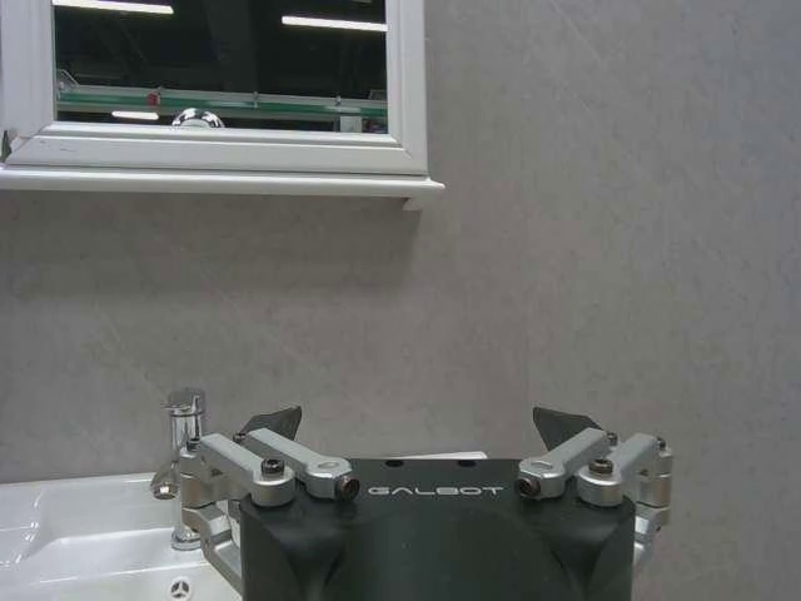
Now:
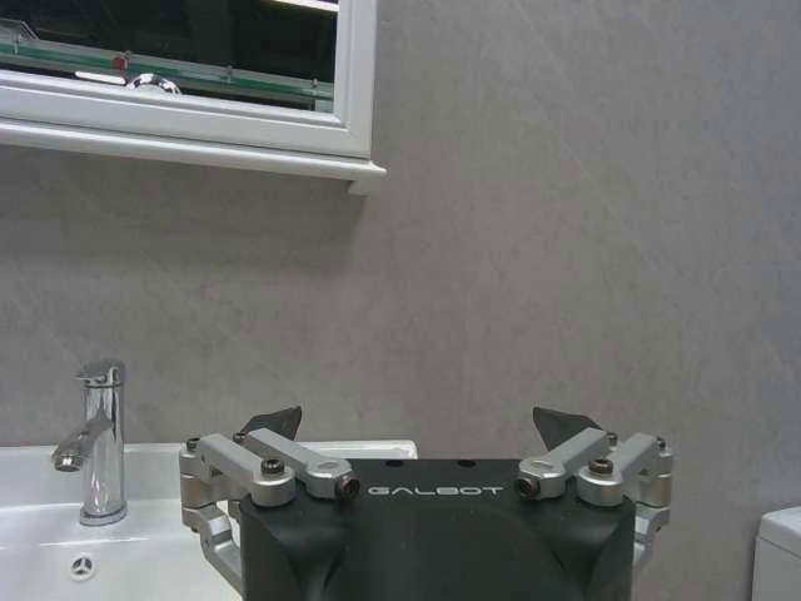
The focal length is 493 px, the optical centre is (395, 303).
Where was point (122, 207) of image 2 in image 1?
[189, 240]
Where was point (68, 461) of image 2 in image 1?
[165, 489]
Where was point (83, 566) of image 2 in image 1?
[181, 590]
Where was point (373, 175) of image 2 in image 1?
[430, 191]
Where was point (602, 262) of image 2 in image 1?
[663, 258]
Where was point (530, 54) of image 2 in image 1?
[573, 55]
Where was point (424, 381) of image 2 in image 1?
[490, 391]
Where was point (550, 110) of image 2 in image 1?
[597, 110]
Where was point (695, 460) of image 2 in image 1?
[777, 457]
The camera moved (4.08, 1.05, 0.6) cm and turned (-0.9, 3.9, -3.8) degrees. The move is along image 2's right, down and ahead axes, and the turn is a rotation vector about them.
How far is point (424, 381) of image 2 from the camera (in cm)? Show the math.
Same point in image 1: (490, 391)
Lens distortion: small
Without the rotation = (490, 391) rotated by (0.9, -3.9, 3.8) degrees = (450, 387)
Disparity in x = 450 − 424 = 26 px
Pixels from centre = 450 − 395 = 55 px
Depth = (focal length × move right − pixels from centre × move ahead) / disparity = (493 × 4.08 − 55 × 0.6) / 26 = (2011.44 − 33) / 26 = 1978.44 / 26 = 76.1 cm
